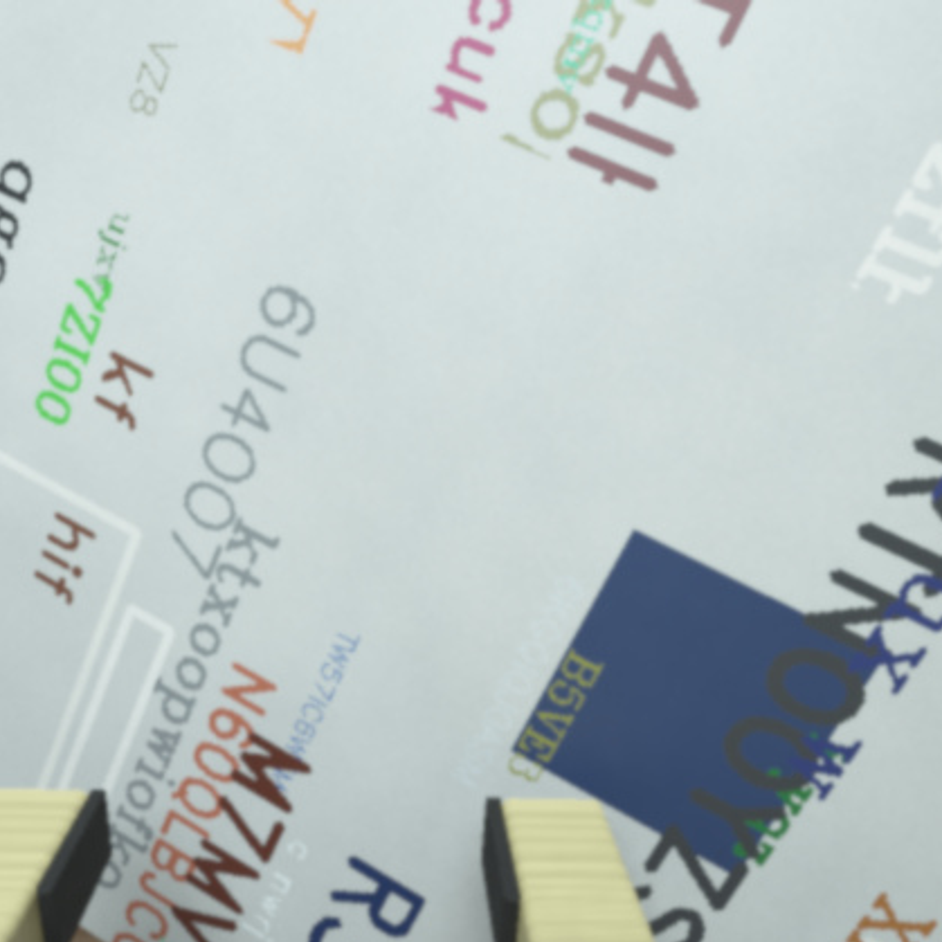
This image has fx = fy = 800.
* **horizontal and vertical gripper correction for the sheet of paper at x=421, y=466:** Right: 2 cm, then up: 4 cm
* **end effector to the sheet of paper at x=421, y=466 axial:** 2 cm
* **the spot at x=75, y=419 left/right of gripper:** Left
